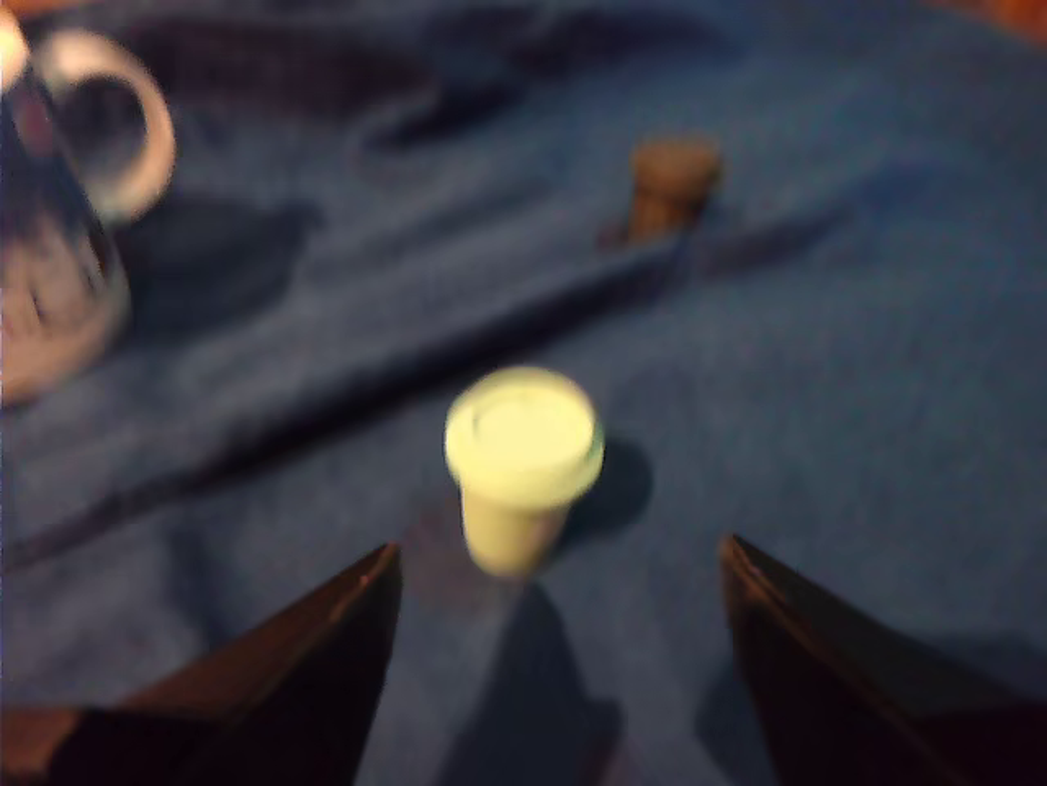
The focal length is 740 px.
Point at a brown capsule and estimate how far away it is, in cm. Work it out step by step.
Location: (673, 182)
Endpoints: (675, 140), (675, 231)
Apparent size = 231 - 140 = 91 px
Real size ≈ 3.5 cm
Distance = focal length * real size / apparent size = 740 * 3.5 / 91 = 28.5 cm
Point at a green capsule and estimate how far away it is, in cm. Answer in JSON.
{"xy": [524, 460], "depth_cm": 16.1}
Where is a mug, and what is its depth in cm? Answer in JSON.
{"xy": [58, 244], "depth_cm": 20.2}
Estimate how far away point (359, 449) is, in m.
0.211
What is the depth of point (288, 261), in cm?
27.3
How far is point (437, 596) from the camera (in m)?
0.181
